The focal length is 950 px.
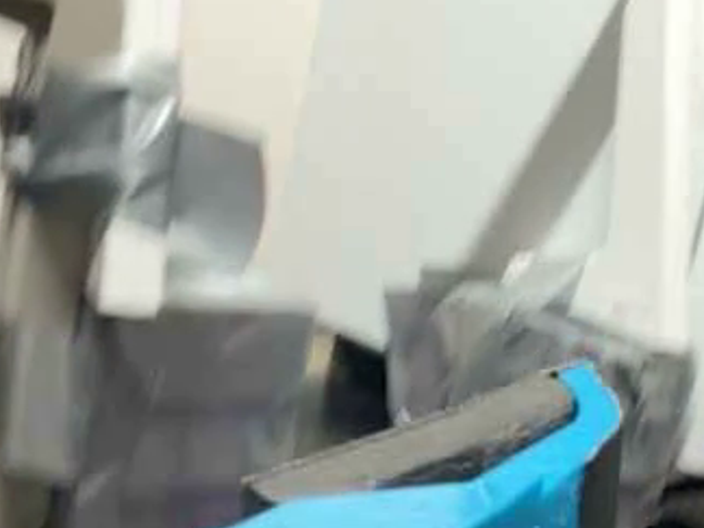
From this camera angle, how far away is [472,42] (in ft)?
2.08

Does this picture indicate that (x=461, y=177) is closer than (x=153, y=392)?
No

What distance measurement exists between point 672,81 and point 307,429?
31.3 centimetres

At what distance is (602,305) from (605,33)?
0.17 meters

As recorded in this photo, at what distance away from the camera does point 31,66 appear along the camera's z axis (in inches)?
14.35

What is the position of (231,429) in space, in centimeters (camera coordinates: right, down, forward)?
(-4.8, 6.7, 39.3)

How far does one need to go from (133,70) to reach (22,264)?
0.265 ft

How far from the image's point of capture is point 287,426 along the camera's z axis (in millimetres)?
406

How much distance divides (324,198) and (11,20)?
0.41m

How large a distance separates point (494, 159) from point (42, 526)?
0.36 metres

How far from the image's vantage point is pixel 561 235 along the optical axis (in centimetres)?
57.7

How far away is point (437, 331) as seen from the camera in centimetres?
58.3

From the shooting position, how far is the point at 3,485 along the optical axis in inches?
14.59

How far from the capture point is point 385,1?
693 millimetres

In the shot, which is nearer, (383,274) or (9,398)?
(9,398)

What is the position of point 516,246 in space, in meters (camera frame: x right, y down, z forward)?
(0.105, -0.011, 0.602)

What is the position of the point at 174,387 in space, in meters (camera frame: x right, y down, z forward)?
(-0.067, 0.048, 0.378)

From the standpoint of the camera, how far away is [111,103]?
34.6 cm

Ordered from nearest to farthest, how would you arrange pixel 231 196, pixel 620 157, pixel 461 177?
pixel 231 196, pixel 620 157, pixel 461 177

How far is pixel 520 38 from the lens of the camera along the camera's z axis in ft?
1.98

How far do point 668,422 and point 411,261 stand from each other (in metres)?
0.23

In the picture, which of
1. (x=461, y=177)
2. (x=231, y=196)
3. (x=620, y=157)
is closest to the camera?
(x=231, y=196)
